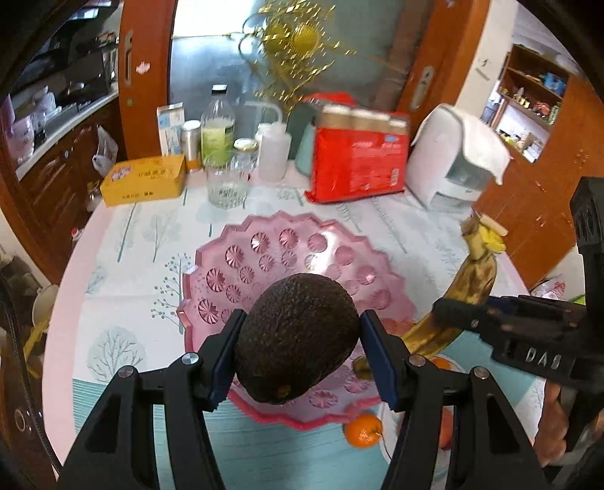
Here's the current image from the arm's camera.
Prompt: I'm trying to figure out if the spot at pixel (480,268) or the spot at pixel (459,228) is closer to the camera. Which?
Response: the spot at pixel (480,268)

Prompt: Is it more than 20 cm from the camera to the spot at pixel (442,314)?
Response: nope

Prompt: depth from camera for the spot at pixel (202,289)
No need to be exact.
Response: 25 cm

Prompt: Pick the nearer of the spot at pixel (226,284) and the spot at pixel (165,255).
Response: the spot at pixel (226,284)

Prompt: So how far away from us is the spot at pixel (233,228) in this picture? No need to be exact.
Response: 29 cm

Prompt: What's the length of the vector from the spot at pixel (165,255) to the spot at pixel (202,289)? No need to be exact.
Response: 13 cm

